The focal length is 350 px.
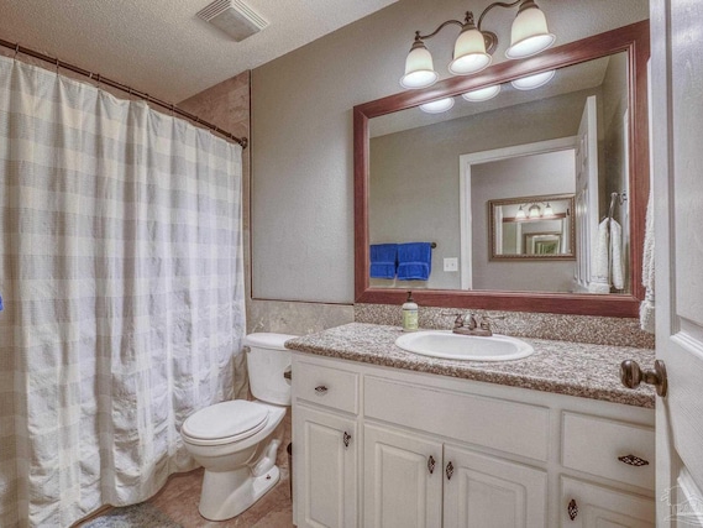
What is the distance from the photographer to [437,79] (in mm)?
1607

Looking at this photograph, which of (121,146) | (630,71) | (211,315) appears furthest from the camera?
(211,315)

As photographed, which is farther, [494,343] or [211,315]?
[211,315]

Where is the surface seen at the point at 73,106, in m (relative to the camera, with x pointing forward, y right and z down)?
(1.42, -1.17, -0.66)

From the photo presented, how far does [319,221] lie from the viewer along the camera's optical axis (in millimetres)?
1959

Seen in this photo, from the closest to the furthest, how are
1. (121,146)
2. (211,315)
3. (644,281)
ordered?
(644,281) → (121,146) → (211,315)

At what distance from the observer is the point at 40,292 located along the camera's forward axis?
4.31ft

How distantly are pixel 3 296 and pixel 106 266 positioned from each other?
36cm

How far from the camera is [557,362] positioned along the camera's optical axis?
108cm

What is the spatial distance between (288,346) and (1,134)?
52.4 inches

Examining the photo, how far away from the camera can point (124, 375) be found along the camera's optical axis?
1.55m

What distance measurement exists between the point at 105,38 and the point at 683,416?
273cm

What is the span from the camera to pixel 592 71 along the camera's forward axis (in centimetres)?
135

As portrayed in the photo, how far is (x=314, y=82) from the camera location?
6.49 feet

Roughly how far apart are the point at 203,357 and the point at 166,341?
0.26m

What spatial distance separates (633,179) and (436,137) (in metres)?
0.76

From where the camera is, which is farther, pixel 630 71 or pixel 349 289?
pixel 349 289

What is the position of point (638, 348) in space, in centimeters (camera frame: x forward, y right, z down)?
(125, 98, 29)

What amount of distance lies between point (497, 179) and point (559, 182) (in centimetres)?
23

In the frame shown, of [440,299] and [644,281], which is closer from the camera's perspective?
[644,281]

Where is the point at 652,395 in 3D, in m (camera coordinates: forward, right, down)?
(0.84, 0.69, 0.30)

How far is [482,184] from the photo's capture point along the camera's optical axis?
1571mm

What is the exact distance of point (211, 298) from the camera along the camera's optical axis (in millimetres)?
1997
